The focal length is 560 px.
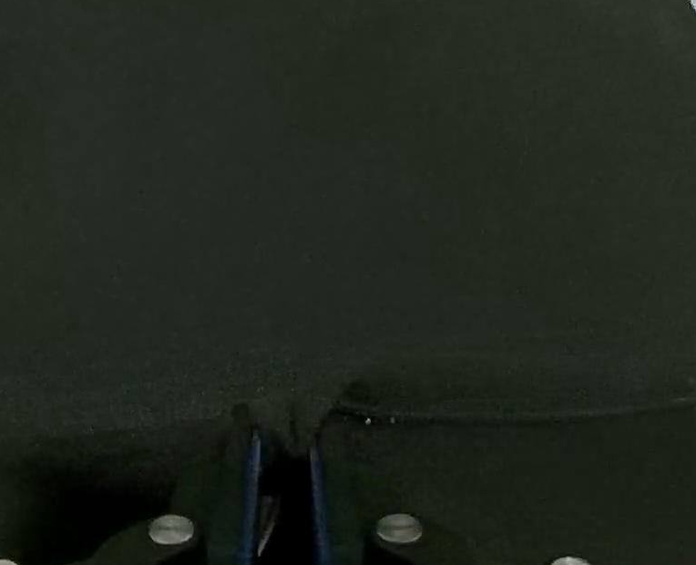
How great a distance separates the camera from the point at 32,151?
165mm

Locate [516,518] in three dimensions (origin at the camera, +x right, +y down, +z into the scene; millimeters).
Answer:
(54, 73, 159)

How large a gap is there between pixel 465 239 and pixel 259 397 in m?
0.092

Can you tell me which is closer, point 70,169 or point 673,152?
point 70,169

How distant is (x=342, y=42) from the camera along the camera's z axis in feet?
0.713

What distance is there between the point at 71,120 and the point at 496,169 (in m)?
0.160

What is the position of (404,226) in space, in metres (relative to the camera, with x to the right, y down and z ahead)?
(0.019, -0.019, 0.191)

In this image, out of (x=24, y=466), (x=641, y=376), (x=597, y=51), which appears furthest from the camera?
(x=597, y=51)

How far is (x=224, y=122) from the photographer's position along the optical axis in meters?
0.188

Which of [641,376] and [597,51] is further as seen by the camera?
[597,51]

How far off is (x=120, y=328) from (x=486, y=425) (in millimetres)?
115

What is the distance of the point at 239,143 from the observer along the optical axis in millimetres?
186

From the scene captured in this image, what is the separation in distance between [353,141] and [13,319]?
130 millimetres

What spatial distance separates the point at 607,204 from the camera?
22.4 cm

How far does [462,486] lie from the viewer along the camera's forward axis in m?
0.160

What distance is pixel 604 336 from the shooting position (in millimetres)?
195

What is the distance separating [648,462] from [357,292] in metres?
0.126

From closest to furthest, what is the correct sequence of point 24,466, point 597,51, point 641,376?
point 24,466 < point 641,376 < point 597,51

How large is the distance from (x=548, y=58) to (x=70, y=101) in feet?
0.717

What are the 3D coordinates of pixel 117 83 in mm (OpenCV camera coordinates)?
(-82, -73, 183)

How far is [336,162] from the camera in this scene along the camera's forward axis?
194 millimetres

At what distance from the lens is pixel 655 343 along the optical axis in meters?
0.201
